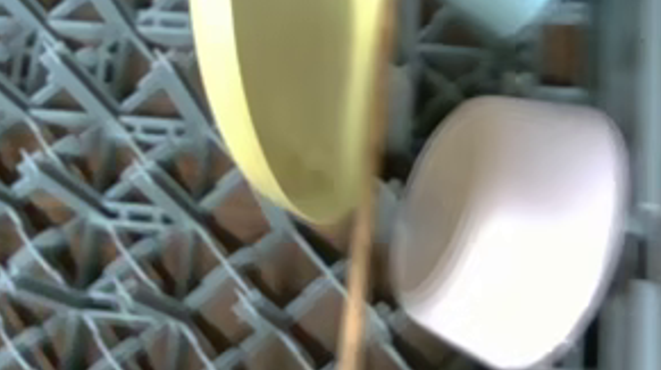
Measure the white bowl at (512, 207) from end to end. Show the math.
Physical span ≈ 10.4 cm
Endpoints: (466, 350), (554, 104)
Apparent span = √((554 − 466)² + (350 − 104)²) = 261 px
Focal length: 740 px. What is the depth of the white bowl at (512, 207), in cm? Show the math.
Distance = focal length × physical span / apparent span = 740 × 10.4 / 261 = 29.5 cm
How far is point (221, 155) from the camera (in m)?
0.408
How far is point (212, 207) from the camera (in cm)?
40.3
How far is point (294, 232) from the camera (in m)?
0.389
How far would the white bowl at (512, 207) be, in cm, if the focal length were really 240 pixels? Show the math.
Distance = focal length × physical span / apparent span = 240 × 10.4 / 261 = 9.6 cm
